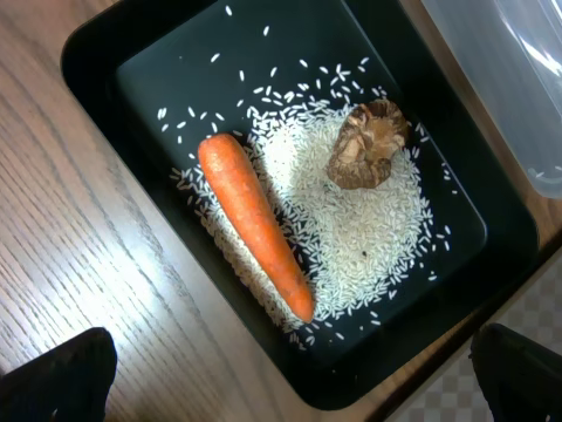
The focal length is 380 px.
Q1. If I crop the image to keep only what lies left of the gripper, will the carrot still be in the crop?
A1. yes

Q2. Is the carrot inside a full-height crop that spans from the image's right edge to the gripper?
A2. no

